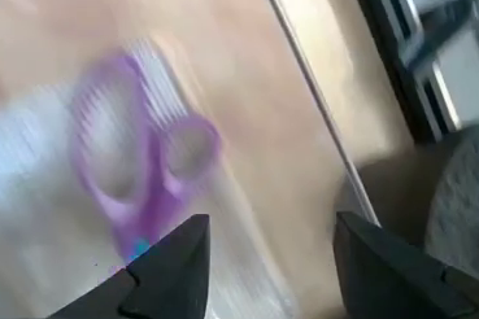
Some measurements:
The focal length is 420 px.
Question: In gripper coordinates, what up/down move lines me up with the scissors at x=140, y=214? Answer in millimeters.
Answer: It's 47 millimetres down in the gripper's frame.

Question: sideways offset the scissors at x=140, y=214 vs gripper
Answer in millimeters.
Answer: Around 63 millimetres left.

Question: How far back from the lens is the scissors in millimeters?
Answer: It's about 222 millimetres away.

